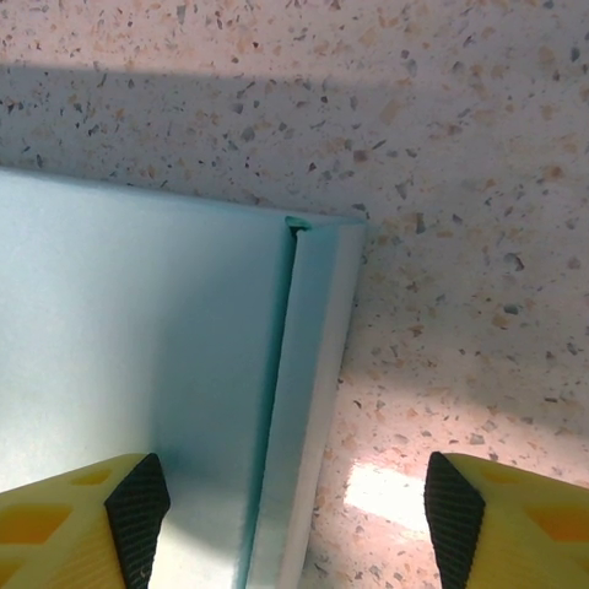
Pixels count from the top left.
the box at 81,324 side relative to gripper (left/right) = Left
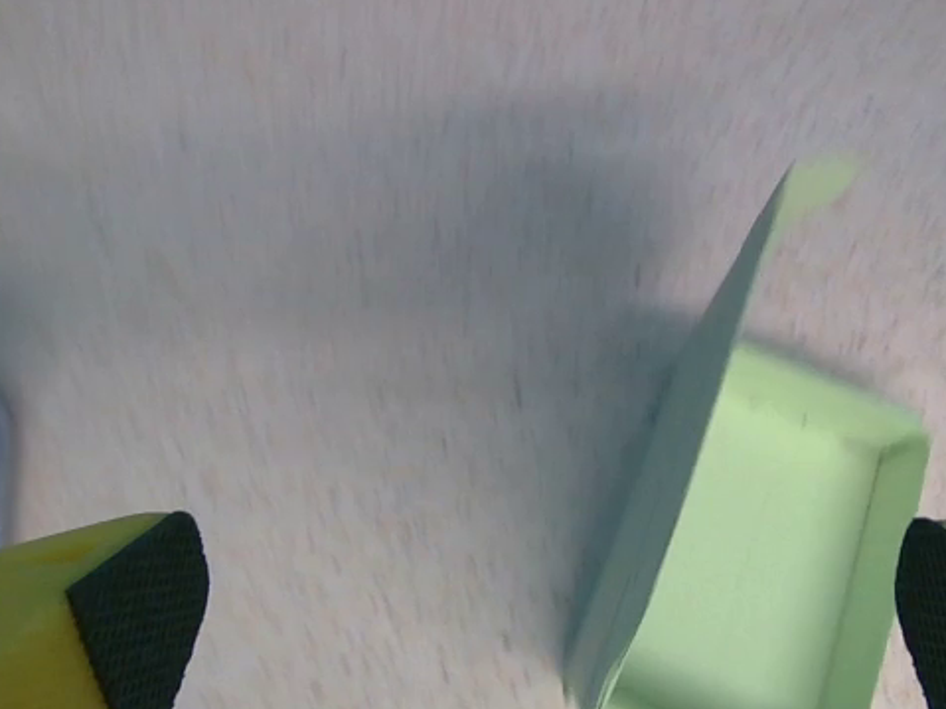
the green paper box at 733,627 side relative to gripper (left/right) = Right
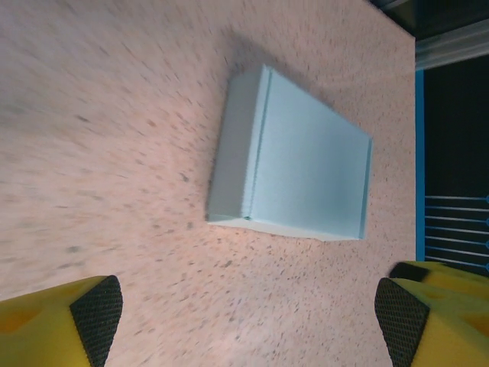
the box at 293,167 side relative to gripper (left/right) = Right
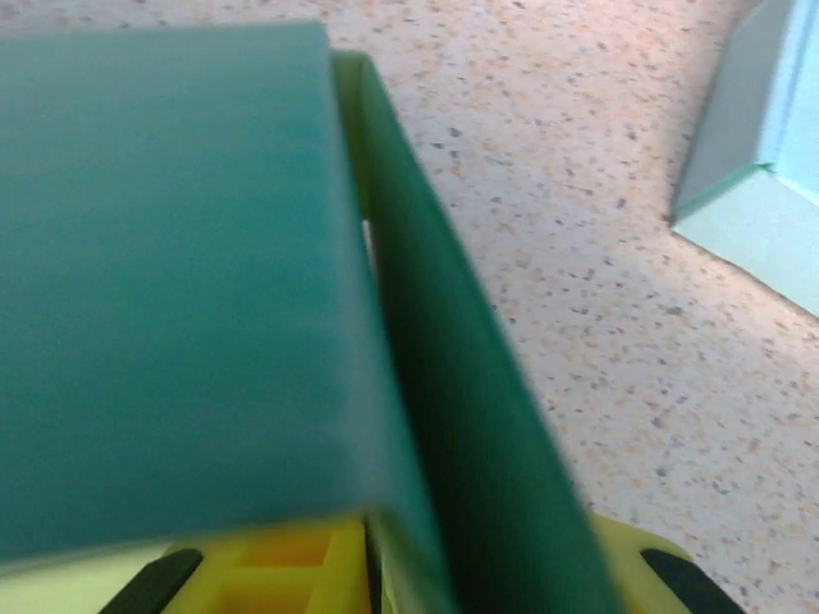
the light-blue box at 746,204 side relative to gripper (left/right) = Right
